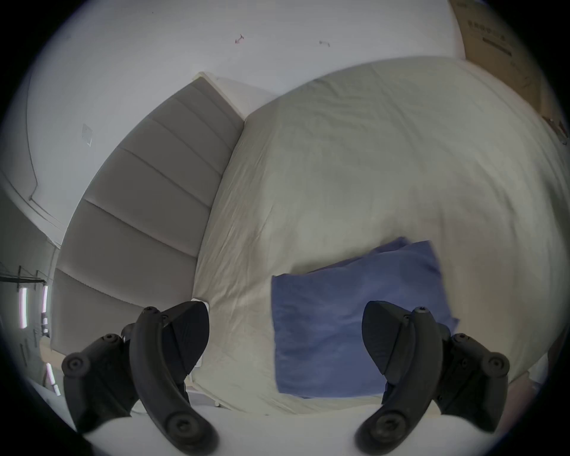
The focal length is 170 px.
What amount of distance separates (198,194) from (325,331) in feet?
1.59

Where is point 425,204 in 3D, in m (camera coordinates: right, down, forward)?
(0.214, -0.036, 0.199)

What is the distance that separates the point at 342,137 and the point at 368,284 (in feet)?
1.10

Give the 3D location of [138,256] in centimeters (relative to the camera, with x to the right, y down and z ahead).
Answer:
(-32.3, 6.0, 27.6)

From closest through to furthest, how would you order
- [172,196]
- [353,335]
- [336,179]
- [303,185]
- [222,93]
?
[353,335] → [336,179] → [303,185] → [172,196] → [222,93]

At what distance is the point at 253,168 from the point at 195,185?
18.9 centimetres

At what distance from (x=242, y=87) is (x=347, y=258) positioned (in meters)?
0.96

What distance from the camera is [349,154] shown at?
319 millimetres

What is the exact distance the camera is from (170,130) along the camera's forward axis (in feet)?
1.28

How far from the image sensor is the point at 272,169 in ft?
1.43

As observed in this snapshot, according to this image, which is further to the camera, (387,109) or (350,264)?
(387,109)

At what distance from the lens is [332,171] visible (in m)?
0.32

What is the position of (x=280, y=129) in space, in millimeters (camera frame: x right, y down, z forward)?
(-17, -350, 531)

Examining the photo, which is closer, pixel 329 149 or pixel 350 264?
pixel 350 264

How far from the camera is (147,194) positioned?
1.054ft

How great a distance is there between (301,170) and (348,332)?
0.33 metres

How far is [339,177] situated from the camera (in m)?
0.31

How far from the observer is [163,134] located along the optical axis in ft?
1.21

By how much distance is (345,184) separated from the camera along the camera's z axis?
0.29 metres

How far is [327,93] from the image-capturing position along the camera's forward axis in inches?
19.88

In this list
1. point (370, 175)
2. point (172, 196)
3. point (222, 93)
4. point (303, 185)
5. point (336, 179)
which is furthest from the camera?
point (222, 93)

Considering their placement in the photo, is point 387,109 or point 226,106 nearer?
point 387,109

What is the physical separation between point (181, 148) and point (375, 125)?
0.55 m
